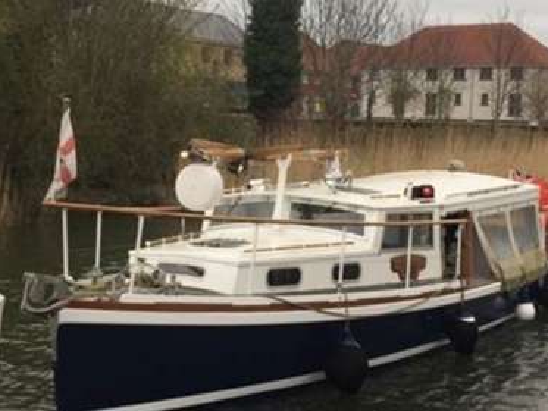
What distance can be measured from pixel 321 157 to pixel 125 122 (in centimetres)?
1605

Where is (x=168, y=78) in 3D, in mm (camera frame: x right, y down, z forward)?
(-3189, -3832, 29962)

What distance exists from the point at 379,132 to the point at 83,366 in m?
22.1

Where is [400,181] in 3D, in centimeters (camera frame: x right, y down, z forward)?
(182, -35, 1443)

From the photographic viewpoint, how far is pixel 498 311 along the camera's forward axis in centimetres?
1443

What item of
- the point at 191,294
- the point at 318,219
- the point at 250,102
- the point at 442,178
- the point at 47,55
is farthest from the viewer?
the point at 250,102

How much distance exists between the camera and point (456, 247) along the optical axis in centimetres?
1325

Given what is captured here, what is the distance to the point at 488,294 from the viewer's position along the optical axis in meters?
13.6

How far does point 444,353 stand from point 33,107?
16568 millimetres

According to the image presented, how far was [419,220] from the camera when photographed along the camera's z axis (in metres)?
12.5

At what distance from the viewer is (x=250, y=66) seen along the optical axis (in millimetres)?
51173

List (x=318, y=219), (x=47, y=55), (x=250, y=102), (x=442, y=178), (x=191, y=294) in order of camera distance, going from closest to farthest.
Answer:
1. (x=191, y=294)
2. (x=318, y=219)
3. (x=442, y=178)
4. (x=47, y=55)
5. (x=250, y=102)

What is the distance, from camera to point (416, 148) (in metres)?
28.9

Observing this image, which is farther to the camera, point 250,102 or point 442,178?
point 250,102

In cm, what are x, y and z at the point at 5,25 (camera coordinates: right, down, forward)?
(-683, -457, 2515)

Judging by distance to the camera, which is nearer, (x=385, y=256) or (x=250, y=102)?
(x=385, y=256)

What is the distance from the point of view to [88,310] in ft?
29.3

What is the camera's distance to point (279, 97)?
5099cm

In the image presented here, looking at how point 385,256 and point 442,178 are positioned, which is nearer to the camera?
point 385,256

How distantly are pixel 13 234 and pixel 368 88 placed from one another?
107 feet

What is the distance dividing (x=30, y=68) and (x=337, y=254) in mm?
17097

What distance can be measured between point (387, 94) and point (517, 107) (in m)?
15.4

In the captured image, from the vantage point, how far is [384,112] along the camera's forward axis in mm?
68454
